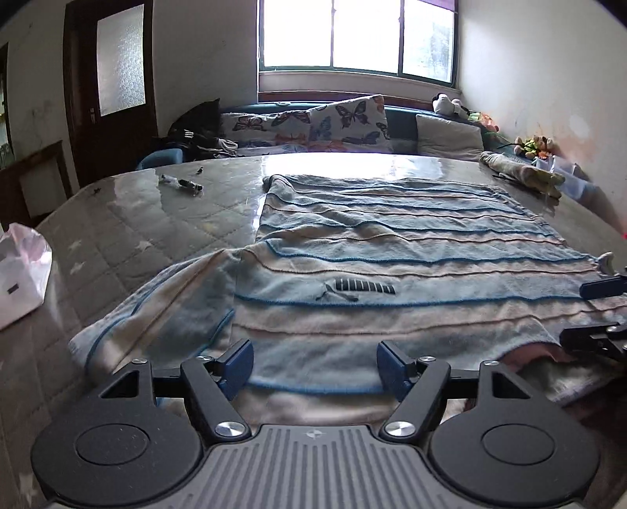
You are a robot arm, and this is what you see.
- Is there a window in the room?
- Yes, there is a wide window on the far wall.
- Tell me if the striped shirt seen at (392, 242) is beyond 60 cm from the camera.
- Nope
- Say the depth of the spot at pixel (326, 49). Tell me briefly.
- The camera sees the spot at pixel (326, 49) at a depth of 217.7 cm.
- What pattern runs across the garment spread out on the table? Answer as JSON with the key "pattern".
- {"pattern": "horizontal stripes"}
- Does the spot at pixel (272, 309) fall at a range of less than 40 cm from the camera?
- Yep
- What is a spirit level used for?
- A spirit level is used to check whether a surface is perfectly horizontal or vertical.
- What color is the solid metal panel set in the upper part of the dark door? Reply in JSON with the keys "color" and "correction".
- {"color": null, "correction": "The upper part of the door has a pane of textured, frosted-looking glass, not a solid metal panel."}
